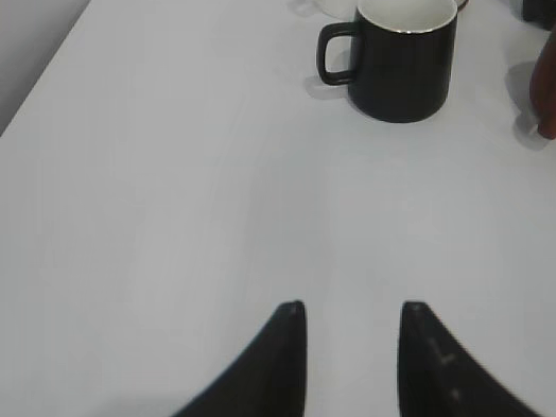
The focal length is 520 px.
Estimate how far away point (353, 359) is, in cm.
30.5
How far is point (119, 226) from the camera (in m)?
0.368
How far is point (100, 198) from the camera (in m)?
0.385
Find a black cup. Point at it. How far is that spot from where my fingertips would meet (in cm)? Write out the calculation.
Where the fingertips would meet: pixel (349, 337), depth ≈ 12.0 cm
Black cup: pixel (387, 48), depth ≈ 39.5 cm
Forward = object depth - fingertip depth = 39.5 - 12.0 = 27.5 cm
Right of the fingertips ≈ 3.4 cm
Down from the fingertips ≈ -14.6 cm
Total distance = sqrt(forward^2 + right^2 + down^2) = sqrt(27.5^2 + 3.4^2 + (-14.6)^2) = 31.3 cm
